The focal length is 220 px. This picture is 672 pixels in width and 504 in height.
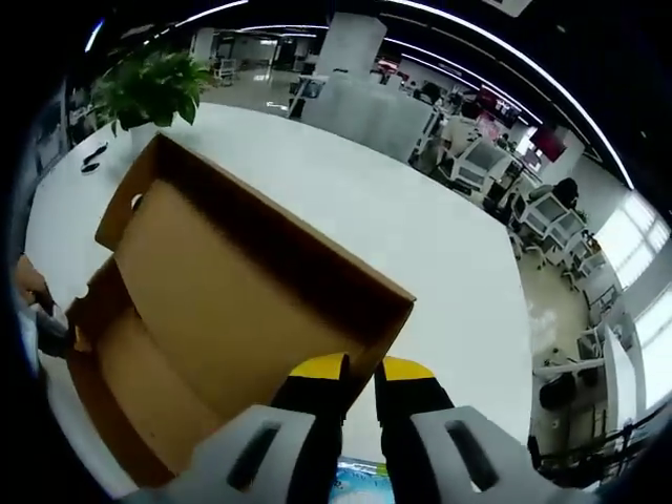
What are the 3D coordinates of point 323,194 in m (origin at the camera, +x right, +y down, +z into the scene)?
(-0.060, -0.140, 0.481)

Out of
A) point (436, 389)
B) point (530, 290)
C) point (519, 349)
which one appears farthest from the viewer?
point (530, 290)

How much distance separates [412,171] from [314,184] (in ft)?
1.306

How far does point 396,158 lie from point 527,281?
2476 mm

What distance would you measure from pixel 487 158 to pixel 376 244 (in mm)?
2207

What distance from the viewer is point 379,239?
1.437 ft

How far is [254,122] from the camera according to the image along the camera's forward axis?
0.674 m

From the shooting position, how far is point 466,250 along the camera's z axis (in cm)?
51.5

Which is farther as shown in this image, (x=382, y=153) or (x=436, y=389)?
(x=382, y=153)

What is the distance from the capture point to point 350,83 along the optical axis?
2.301 ft

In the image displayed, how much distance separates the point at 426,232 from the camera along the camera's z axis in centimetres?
50.6

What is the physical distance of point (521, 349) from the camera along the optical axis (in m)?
0.361

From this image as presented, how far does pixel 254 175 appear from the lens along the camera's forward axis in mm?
460

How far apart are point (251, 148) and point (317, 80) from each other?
3213 millimetres

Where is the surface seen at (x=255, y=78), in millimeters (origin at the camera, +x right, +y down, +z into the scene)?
(-2207, -4157, 3516)

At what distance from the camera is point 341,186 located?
523 mm

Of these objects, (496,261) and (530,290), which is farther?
(530,290)

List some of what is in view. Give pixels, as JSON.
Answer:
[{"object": "lid", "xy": [242, 303]}]
